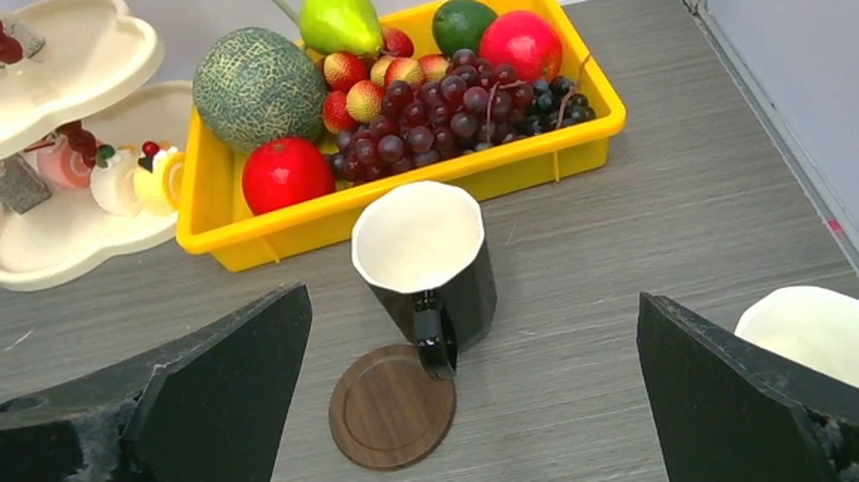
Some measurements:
After turning the printed photo 360 degrees, which side of the black mug @ 420,249 is the white mug @ 828,332 on, right or left? Format: JSON Answer: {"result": "right"}
Does a push to the left in the image carry the black mug @ 420,249 away from or toward the white mug @ 828,332? Format: JSON Answer: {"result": "away from"}
